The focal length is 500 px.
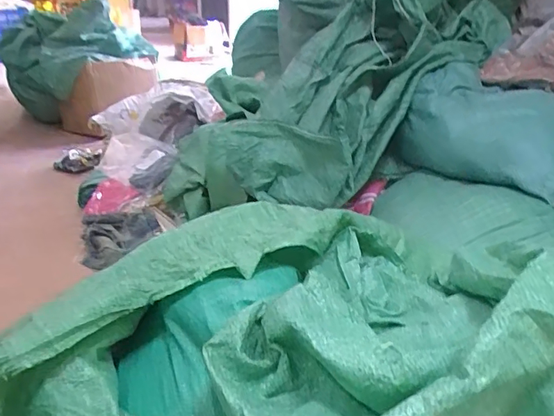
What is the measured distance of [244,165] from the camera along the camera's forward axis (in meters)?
1.313

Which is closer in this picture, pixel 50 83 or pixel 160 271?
pixel 160 271

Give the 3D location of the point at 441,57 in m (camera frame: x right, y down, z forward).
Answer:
(0.450, -0.411, 1.339)

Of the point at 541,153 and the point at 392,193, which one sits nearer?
the point at 541,153

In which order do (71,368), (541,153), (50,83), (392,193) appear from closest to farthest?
(71,368) < (541,153) < (392,193) < (50,83)

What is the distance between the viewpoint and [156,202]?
1643 millimetres

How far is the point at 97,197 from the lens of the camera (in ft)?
5.705

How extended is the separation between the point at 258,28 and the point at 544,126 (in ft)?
4.834

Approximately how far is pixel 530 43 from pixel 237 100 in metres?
0.873

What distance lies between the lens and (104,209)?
5.598 feet

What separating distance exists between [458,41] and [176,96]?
3.533 feet

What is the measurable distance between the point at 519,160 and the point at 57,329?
97.7cm

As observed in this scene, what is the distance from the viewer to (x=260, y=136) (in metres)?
1.294

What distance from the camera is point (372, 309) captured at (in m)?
0.656

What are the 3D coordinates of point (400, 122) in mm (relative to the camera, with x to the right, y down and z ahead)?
(322, -222, 1285)

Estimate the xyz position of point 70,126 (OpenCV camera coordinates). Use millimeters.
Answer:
(-1097, -435, 2678)

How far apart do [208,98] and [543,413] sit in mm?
1755

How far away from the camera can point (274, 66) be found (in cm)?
222.1

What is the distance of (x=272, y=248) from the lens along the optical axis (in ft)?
2.030

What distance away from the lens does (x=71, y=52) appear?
245.0 centimetres

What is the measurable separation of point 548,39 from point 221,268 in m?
1.194

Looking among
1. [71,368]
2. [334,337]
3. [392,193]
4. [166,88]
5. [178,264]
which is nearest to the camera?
[334,337]
